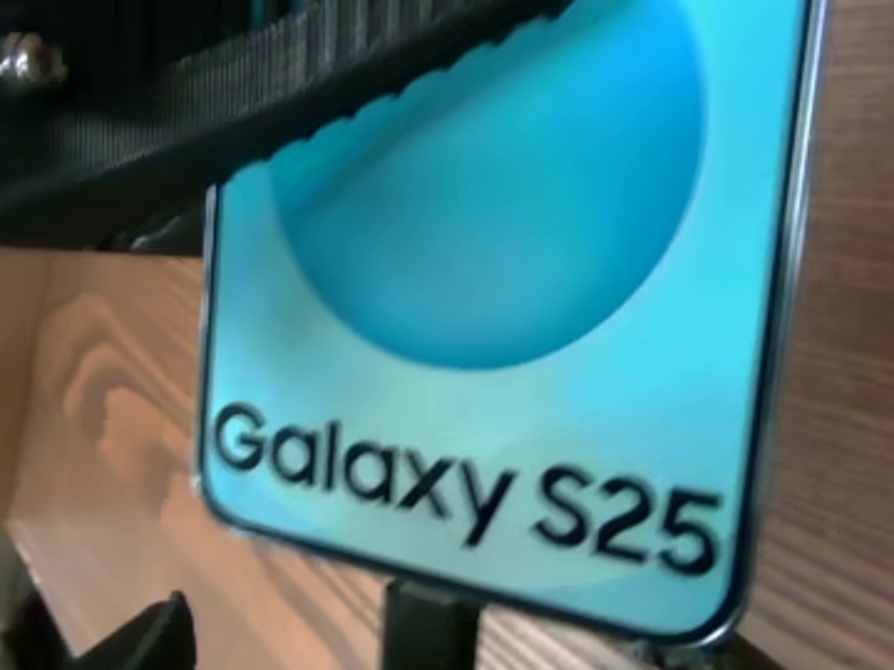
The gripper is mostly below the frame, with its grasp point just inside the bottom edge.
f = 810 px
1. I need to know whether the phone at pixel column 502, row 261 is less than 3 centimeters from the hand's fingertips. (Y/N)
N
